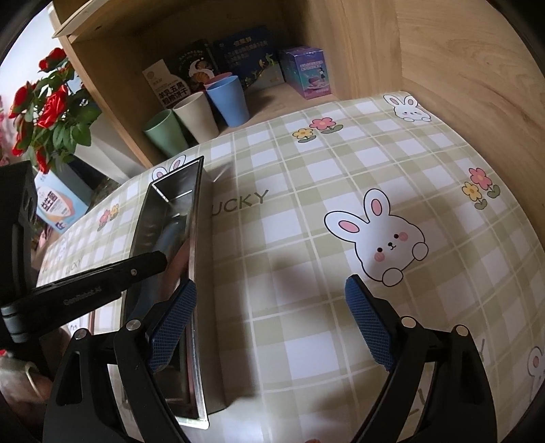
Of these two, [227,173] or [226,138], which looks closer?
[227,173]

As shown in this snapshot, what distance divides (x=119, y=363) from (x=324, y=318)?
139 mm

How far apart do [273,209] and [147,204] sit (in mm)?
169

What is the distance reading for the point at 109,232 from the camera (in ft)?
1.032

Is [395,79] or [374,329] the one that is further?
[395,79]

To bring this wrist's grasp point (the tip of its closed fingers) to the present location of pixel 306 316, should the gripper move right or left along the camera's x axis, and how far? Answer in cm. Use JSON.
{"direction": "right", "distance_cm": 2.8}

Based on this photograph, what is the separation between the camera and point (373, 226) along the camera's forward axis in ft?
0.582

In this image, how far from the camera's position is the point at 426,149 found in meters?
0.209

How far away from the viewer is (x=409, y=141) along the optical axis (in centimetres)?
22.4

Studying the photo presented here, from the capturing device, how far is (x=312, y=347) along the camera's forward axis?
0.136m

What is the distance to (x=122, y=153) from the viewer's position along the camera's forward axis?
1.128 feet

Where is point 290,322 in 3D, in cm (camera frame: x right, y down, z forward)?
(1.7, 7.5, 15.2)

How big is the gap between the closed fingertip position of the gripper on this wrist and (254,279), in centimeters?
5.6

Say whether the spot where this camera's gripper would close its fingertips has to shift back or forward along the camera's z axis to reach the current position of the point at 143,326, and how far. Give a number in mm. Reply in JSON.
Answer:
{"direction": "back", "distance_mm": 62}

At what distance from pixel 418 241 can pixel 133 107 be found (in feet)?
1.668

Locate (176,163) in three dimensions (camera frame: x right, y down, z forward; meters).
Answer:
(-0.163, -0.111, 0.337)

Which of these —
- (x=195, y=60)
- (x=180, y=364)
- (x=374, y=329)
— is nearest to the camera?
(x=374, y=329)

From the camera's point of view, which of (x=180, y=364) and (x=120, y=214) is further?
(x=120, y=214)

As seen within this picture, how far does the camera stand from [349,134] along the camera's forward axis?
0.263m

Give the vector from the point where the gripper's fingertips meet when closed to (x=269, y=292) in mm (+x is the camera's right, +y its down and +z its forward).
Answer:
(-1, 19, 42)

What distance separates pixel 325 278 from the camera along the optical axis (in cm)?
16.5

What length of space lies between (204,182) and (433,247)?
0.257 meters

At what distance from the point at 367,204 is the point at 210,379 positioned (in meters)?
0.206

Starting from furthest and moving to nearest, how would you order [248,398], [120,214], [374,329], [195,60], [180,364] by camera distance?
[195,60] > [120,214] > [180,364] > [248,398] > [374,329]

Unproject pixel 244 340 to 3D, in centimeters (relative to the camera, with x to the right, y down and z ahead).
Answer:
(-2.0, 9.3, 15.2)

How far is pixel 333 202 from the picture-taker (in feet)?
0.675

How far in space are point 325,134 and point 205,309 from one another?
269 millimetres
